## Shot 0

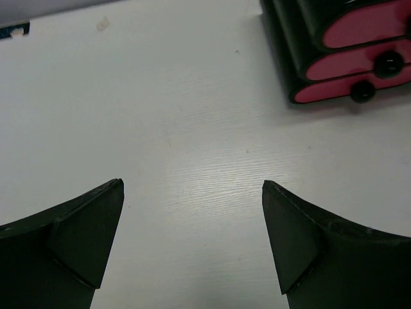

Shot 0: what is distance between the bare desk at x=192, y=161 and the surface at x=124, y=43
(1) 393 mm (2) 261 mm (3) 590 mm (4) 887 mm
2

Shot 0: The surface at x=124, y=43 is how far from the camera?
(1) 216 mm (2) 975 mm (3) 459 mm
3

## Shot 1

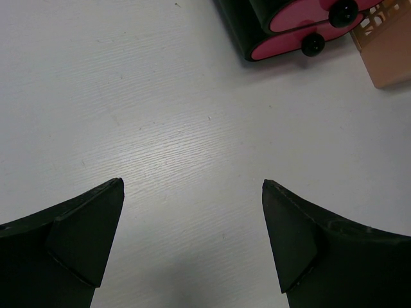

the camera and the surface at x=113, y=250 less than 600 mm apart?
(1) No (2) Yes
2

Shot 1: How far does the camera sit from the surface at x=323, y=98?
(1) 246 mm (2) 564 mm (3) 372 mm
3

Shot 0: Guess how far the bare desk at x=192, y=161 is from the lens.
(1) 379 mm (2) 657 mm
1

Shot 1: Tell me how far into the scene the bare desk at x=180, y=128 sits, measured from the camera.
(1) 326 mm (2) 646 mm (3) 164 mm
1

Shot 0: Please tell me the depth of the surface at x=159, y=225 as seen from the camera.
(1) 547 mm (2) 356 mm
2

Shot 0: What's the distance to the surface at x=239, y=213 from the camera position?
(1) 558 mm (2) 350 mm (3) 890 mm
2

